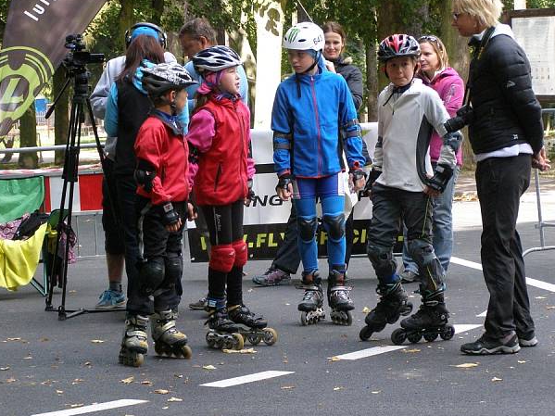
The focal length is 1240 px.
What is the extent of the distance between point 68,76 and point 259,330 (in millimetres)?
2547

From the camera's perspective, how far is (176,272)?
7.39 m

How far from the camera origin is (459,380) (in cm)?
655

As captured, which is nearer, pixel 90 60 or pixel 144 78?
pixel 144 78

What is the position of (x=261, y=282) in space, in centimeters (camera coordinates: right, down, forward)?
(-14, 64, 1067)

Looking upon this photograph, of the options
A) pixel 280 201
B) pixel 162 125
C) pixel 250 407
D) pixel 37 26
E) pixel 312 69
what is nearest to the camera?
pixel 250 407

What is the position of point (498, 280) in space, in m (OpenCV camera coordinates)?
(1.29, 0.42, 7.25)

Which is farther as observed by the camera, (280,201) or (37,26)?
(37,26)

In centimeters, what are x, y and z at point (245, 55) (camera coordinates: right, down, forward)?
(-82, -386, 3134)

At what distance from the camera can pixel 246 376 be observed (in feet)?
22.4

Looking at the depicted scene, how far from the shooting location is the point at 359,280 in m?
10.9

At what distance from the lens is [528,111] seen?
7.05 metres

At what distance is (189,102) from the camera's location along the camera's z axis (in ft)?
31.4

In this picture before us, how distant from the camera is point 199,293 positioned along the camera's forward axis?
1030 centimetres

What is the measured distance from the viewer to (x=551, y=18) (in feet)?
70.0

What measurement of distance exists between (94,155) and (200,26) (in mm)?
33698

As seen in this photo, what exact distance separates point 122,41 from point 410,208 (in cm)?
2707

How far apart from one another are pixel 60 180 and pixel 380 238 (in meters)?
4.36

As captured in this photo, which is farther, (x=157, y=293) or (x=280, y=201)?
(x=280, y=201)

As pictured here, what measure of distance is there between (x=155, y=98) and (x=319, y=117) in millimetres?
1654

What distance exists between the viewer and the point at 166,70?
7.41 metres

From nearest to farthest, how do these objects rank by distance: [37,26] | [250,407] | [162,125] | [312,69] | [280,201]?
[250,407] → [162,125] → [312,69] → [280,201] → [37,26]

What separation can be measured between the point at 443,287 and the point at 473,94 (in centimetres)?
121
